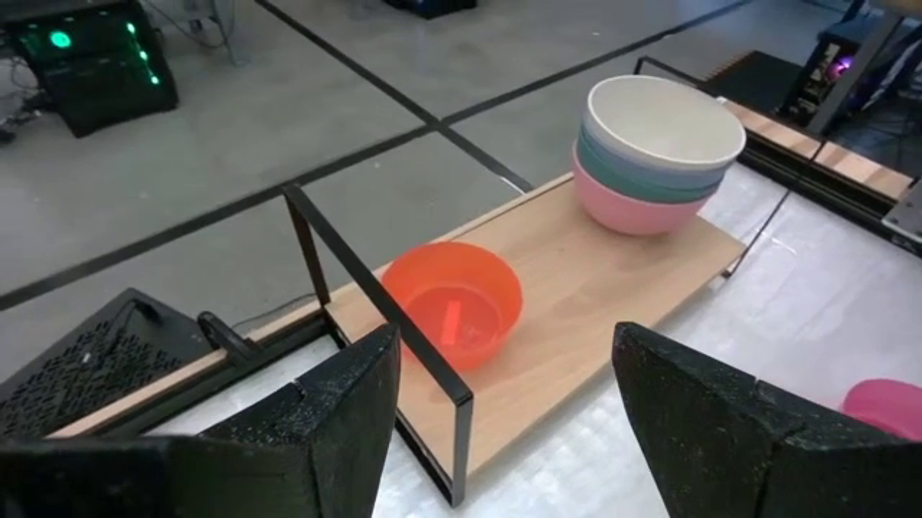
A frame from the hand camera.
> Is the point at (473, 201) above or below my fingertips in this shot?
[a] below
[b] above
b
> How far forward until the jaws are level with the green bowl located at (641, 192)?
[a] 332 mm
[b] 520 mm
a
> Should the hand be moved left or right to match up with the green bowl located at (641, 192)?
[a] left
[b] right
b
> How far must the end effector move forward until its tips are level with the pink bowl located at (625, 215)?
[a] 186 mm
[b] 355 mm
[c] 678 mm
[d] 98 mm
b
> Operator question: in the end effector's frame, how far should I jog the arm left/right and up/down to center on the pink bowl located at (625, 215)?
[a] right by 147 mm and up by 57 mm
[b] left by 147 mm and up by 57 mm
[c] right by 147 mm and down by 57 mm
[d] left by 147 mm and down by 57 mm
c
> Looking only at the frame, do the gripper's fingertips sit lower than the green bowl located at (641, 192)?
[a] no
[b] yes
b
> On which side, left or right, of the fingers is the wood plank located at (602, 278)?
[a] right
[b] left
a
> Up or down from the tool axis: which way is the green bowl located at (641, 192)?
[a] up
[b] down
b
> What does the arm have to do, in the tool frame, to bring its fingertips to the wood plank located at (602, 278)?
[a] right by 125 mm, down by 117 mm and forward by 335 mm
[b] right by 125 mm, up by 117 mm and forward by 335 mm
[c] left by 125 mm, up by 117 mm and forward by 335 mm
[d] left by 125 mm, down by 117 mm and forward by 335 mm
a
